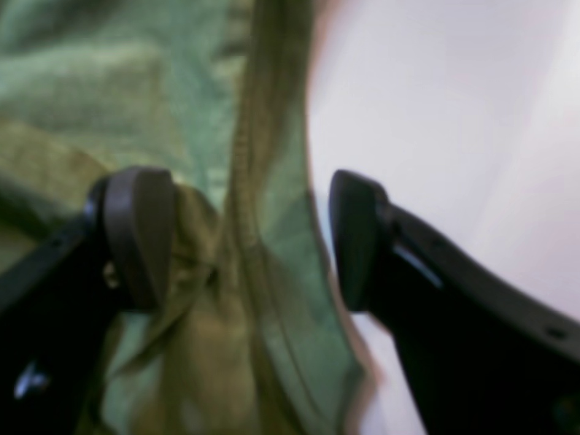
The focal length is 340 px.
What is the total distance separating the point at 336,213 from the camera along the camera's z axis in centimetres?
10.2

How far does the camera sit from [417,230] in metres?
0.083

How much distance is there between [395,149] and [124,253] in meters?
0.094

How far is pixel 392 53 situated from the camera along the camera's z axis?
127 millimetres

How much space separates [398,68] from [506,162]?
0.163 ft

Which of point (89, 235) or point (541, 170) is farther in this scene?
point (541, 170)

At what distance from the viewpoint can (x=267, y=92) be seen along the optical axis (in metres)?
0.109

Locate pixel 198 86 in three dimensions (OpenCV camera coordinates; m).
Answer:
(-0.030, -0.043, 0.108)

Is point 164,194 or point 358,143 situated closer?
point 164,194

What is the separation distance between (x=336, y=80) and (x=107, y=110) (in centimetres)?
8.1

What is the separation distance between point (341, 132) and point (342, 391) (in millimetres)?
84

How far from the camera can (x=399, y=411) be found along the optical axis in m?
0.108

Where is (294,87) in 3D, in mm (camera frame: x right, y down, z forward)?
(1, -43, 112)

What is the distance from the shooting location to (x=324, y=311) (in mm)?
101

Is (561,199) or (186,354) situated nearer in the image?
(186,354)

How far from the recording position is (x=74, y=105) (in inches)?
4.22

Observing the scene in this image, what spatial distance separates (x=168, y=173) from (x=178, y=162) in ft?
0.037

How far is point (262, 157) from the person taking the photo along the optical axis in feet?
0.350

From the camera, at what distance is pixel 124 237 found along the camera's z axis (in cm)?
7.6

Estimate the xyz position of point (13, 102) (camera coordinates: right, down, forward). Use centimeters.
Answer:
(-9.7, -4.1, 10.7)

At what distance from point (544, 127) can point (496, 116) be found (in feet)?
0.053
